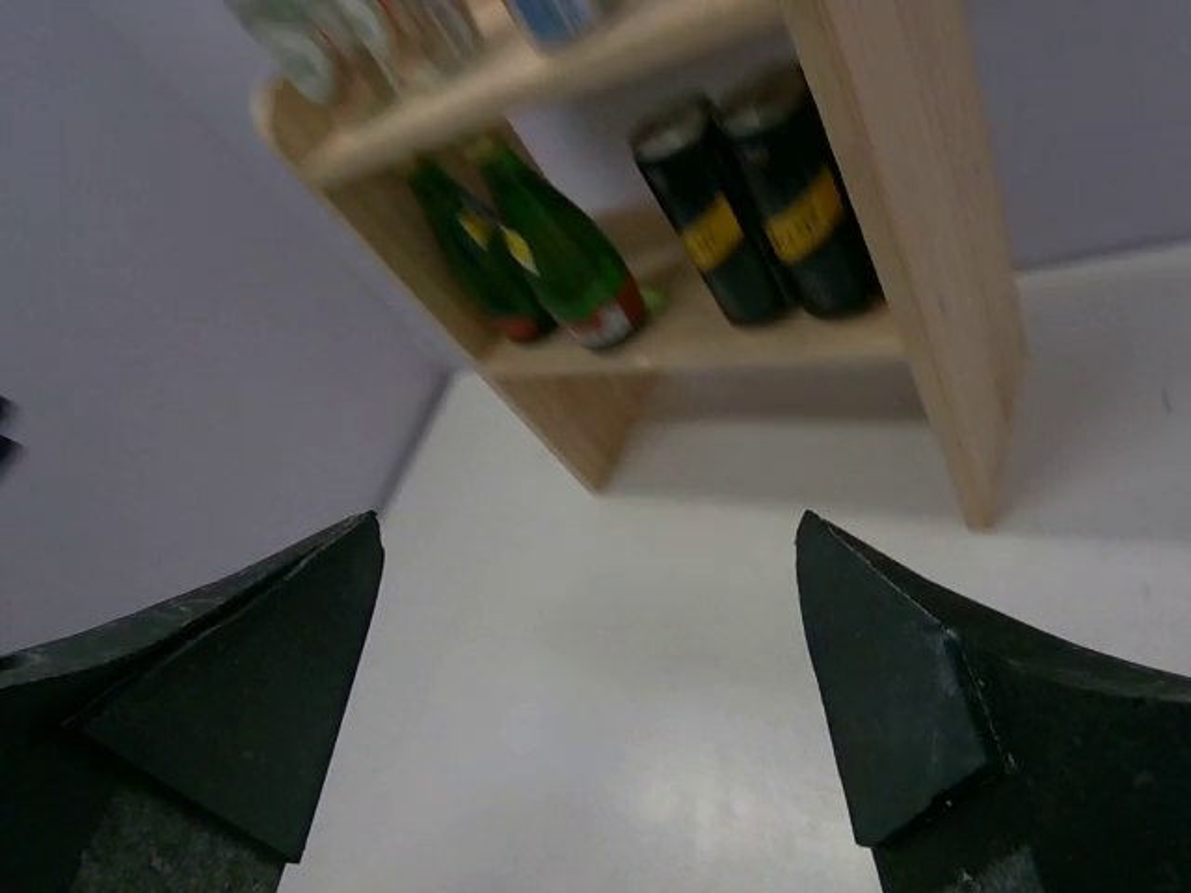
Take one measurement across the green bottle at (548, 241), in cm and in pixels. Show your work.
Real size ≈ 5.5 cm
Opposite edges: (521, 262), (585, 214)
Apparent size = sqrt((585 - 521)^2 + (262 - 214)^2) = 80 px
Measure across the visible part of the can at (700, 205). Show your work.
Real size ≈ 14.2 cm
Opposite edges: (664, 108), (746, 324)
Apparent size = sqrt((746 - 664)^2 + (324 - 108)^2) = 231 px
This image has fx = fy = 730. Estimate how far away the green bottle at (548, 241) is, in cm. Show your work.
Depth = focal length * real size / apparent size = 730 * 5.5 / 80 = 50.2 cm
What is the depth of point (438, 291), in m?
0.614
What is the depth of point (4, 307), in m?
0.668
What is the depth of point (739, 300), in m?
0.469
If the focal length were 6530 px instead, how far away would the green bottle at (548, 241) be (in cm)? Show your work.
Depth = focal length * real size / apparent size = 6530 * 5.5 / 80 = 448.9 cm
